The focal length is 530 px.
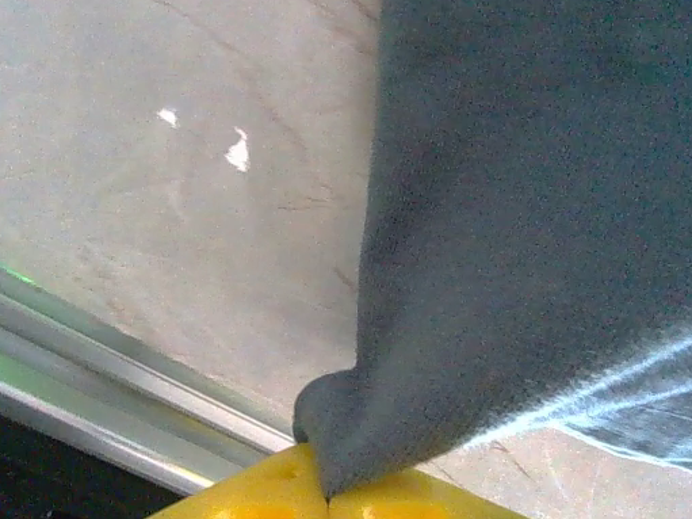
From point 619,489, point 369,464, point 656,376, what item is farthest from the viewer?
point 619,489

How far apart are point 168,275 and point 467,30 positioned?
73mm

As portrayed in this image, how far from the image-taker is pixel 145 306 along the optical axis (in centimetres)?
11.4

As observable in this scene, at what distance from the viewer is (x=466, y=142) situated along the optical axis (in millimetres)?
90

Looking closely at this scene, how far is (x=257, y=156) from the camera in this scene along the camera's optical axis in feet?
0.32

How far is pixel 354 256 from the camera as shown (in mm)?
106

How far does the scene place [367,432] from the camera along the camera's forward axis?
83 mm

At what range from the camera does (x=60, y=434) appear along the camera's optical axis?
140 millimetres

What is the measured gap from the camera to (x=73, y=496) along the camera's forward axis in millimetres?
139

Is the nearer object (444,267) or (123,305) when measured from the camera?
(444,267)

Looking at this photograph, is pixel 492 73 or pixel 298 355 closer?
pixel 492 73

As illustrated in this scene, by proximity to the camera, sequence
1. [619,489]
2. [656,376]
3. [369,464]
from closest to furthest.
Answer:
[369,464], [656,376], [619,489]

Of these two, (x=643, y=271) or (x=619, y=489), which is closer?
(x=643, y=271)

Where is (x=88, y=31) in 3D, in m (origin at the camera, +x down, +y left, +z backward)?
(-0.038, 0.043, -0.087)

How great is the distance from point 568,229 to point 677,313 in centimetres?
2.1

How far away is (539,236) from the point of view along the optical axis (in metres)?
0.09

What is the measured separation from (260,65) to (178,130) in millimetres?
19

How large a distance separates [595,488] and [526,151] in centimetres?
9.5

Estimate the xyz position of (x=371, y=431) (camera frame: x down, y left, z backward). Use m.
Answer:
(0.027, -0.004, -0.083)

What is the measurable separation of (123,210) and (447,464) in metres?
0.10

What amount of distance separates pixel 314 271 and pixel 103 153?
1.81 inches

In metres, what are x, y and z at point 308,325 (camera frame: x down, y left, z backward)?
(0.014, 0.008, -0.115)

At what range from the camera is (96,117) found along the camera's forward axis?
0.09 m
